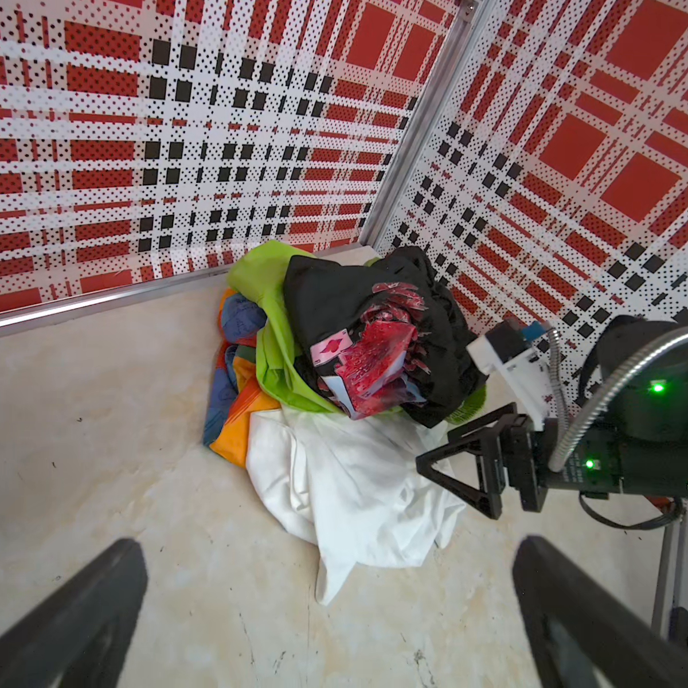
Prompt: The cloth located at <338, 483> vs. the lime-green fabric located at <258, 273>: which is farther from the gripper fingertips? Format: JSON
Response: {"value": "lime-green fabric"}

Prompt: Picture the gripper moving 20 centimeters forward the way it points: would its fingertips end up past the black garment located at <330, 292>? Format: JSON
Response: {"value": false}

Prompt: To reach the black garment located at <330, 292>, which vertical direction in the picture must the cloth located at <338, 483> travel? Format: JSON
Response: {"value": "up"}

